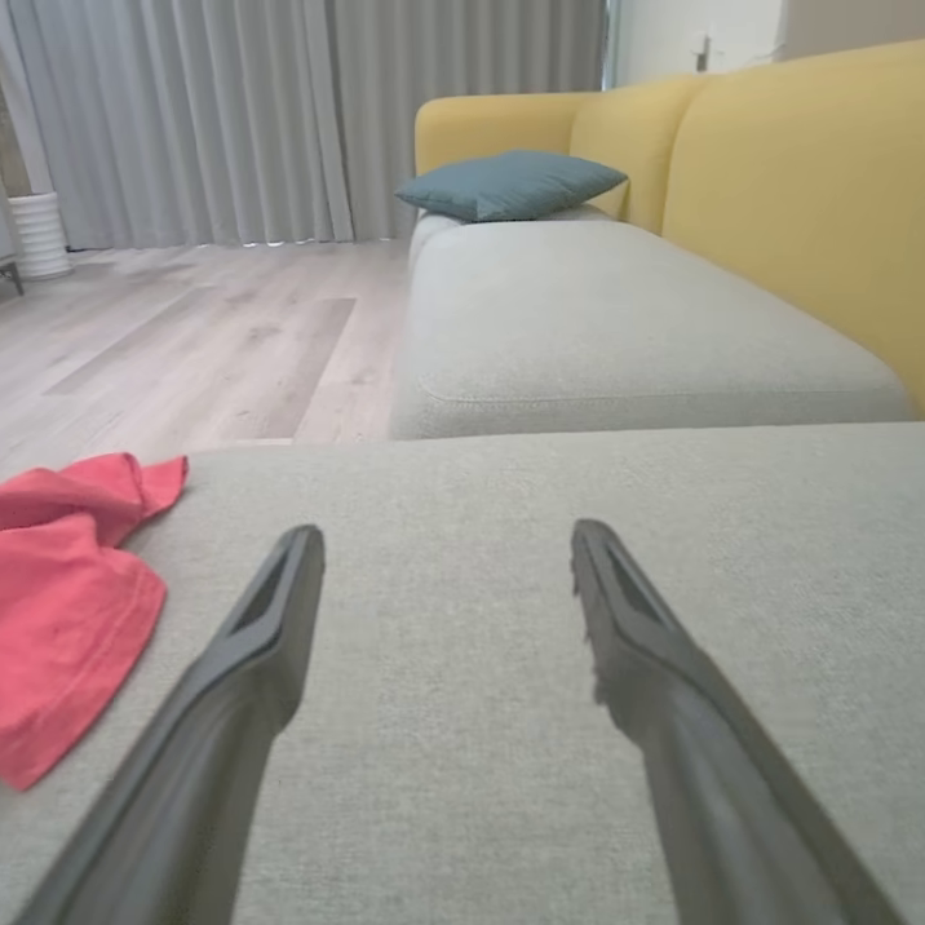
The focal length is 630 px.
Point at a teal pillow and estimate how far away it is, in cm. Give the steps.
Position in the image: (527, 184)
Edge pixels: (398, 197), (625, 174)
Size in pixels = √((625 - 398)² + (197 - 174)²) = 228 px
Real size ≈ 64.3 cm
Distance from the camera = focal length × real size / size in pixels = 630 × 64.3 / 228 = 177.7 cm
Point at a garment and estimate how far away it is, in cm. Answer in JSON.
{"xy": [16, 610], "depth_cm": 28.1}
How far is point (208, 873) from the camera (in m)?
0.06
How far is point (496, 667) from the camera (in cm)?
27.4
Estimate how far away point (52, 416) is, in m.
1.52
